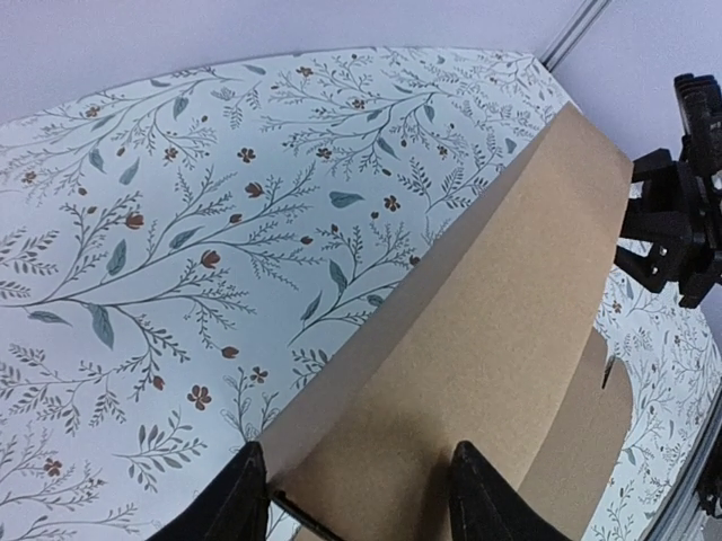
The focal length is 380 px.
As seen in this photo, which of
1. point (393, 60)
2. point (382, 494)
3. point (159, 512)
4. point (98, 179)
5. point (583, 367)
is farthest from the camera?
point (393, 60)

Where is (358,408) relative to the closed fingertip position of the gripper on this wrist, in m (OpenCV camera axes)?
(0.000, -0.015, 0.002)

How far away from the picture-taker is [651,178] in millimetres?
205

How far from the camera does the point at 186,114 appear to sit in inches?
13.06

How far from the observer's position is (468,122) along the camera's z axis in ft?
1.473

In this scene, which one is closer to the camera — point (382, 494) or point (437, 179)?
point (382, 494)

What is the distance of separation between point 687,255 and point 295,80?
0.398m

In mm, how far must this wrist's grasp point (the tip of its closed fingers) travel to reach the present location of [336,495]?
12

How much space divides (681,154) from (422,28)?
39.0cm

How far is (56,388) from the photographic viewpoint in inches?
8.17

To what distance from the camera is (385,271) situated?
1.067 ft

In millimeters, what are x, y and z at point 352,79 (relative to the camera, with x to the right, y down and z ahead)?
(-6, -218, 419)

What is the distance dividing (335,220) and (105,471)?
0.890 ft

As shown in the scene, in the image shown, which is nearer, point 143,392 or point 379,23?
point 143,392

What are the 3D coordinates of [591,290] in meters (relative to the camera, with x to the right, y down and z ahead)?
(0.096, 0.011, 0.139)

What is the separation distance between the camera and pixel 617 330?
38.8cm

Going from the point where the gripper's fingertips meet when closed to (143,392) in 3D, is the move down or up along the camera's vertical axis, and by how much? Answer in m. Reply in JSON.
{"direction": "down", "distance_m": 0.037}

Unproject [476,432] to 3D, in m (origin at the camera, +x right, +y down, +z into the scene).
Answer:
(0.034, 0.049, 0.100)

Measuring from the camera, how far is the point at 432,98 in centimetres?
44.8

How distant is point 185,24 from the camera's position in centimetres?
30.5

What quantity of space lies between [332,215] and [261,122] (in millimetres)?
123

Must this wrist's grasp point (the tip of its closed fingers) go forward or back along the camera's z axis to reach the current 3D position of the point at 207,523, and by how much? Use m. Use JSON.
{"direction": "back", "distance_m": 0.037}

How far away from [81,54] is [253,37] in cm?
18.6

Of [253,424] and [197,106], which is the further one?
[197,106]

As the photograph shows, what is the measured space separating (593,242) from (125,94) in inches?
16.51

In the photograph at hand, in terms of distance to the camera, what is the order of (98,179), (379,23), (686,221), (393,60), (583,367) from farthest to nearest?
(393,60) → (379,23) → (583,367) → (98,179) → (686,221)

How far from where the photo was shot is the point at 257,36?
1.203 ft
